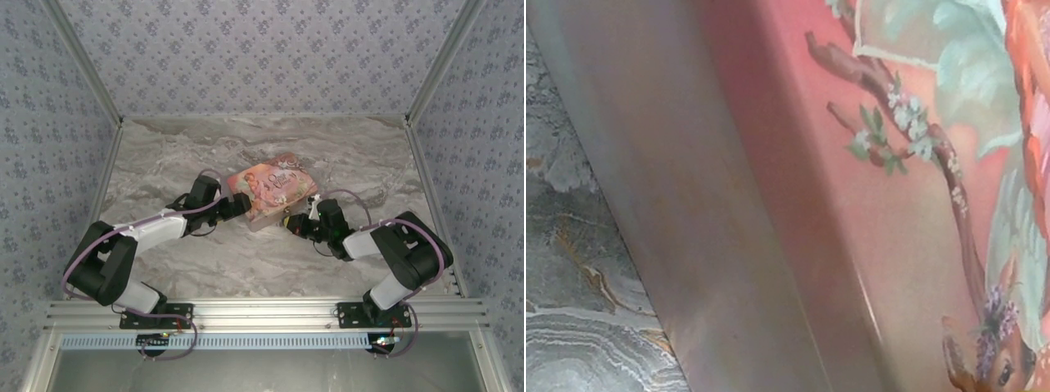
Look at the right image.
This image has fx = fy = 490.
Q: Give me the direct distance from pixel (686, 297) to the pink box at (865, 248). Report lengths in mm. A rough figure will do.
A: 60
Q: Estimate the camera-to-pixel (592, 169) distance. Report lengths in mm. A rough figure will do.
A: 126
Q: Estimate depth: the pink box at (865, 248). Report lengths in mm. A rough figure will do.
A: 75
